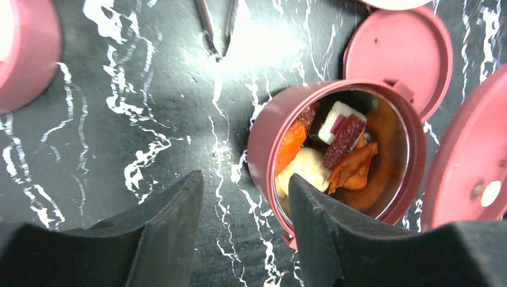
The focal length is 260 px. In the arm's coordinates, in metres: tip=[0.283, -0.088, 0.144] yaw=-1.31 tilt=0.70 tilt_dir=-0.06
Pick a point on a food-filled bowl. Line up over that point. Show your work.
Food-filled bowl: pixel (382, 200)
Going straight down, the gripper lands at: (214, 136)
Offset right in the image ≈ 0.145 m
Offset up in the image ≈ -0.052 m
Image right, in the arm's axes = (cos(yaw), sin(yaw)) = (cos(-1.31), sin(-1.31)) = (0.258, -0.966)
Image up, in the arm's axes = (-sin(yaw), cos(yaw)) = (0.966, 0.258)
Move = offset right · image right + offset up · image up = 0.145 · (0.258, -0.966) + (-0.052) · (0.966, 0.258) = (-0.013, -0.153) m
Target = tip + move = (0.283, -0.088) + (-0.013, -0.153) = (0.270, -0.241) m
Distance to move = √((-0.013)² + (-0.153)²) = 0.154 m
Lined up to begin with (within 0.02 m)? 0.154 ≥ 0.02, so no
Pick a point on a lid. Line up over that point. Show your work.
Lid: pixel (398, 51)
Going straight down, the gripper lands at: (214, 136)
Offset right in the image ≈ 0.216 m
Offset up in the image ≈ 0.093 m
Image right, in the arm's axes = (cos(yaw), sin(yaw)) = (cos(-1.31), sin(-1.31)) = (0.258, -0.966)
Image up, in the arm's axes = (-sin(yaw), cos(yaw)) = (0.966, 0.258)
Move = offset right · image right + offset up · image up = 0.216 · (0.258, -0.966) + 0.093 · (0.966, 0.258) = (0.146, -0.185) m
Target = tip + move = (0.283, -0.088) + (0.146, -0.185) = (0.429, -0.273) m
Distance to move = √(0.146² + (-0.185)²) = 0.236 m
Lined up to begin with (within 0.02 m)? 0.236 ≥ 0.02, so no
